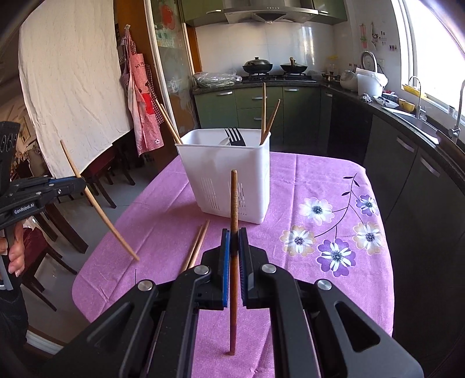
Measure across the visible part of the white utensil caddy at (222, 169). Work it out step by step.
Real size ≈ 16.1 cm
Edge pixels: (222, 216), (223, 129)
Size in pixels = √((223 - 222)² + (216 - 129)²) = 87 px
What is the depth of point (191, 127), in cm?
163.2
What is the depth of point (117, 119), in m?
0.998
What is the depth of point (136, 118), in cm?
108.5
